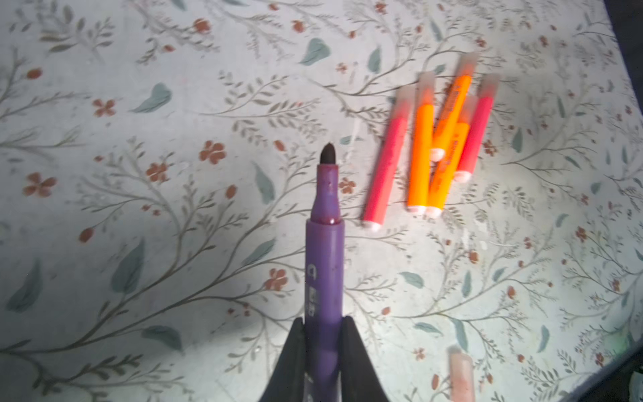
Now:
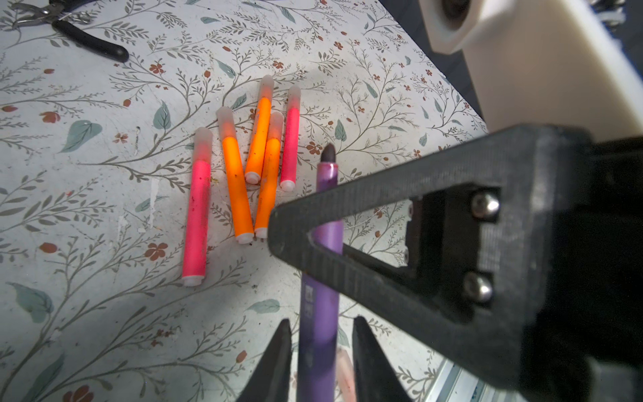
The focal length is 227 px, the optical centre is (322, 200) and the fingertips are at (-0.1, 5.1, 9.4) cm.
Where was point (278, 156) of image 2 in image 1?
[463, 143]
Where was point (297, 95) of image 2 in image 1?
[494, 85]
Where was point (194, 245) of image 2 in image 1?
[383, 197]
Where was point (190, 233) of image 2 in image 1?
[377, 184]
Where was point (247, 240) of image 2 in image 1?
[418, 213]
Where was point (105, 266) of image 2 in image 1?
[311, 180]
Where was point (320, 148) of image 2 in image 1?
[495, 150]
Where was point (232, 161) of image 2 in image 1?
[425, 130]
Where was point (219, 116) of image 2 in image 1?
[422, 79]
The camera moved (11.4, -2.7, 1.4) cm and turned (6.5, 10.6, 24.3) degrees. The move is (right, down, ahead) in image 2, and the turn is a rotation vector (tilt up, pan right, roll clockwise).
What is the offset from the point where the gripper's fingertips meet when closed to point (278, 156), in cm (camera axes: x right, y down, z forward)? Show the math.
Match in image 1: (463, 143)
Lens distortion: small
Corrected for the turn = (463, 143) rotated by (-6.5, -10.6, -24.3) degrees = (382, 134)
Shift in x = 382 − 278 = 104 px
Pixels from centre = 382 − 322 = 60 px
Depth = (focal length × move right − pixels from centre × move ahead) ÷ shift = (227 × 11.4 − 60 × 1.4) ÷ 104 = (2587.8 − 84) ÷ 104 = 2503.8 ÷ 104 = 24.1 cm
Right of the camera ≈ -4.7 cm
Down from the camera ≈ -4.4 cm
Offset = (right, down, depth) − fingertips = (-4.7, -4.4, 24.1) − (-0.1, 5.1, 9.4) = (-4.6, -9.5, 14.7) cm
Between the fingers? no
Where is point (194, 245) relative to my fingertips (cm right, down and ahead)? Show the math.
Match in image 1: (383, 197)
Lens distortion: small
Corrected for the turn = (383, 197) rotated by (-6.5, -10.6, -24.3) degrees = (340, 206)
Shift in x = 340 − 194 = 146 px
Pixels from centre = 340 − 322 = 18 px
Depth = (focal length × move right − pixels from centre × move ahead) ÷ shift = (227 × 11.4 − 18 × 1.4) ÷ 146 = (2587.8 − 25.2) ÷ 146 = 2562.6 ÷ 146 = 17.6 cm
Right of the camera ≈ -10.0 cm
Down from the camera ≈ 3.3 cm
Offset = (right, down, depth) − fingertips = (-10.0, 3.3, 17.6) − (-0.1, 5.1, 9.4) = (-9.9, -1.8, 8.2) cm
Between the fingers? no
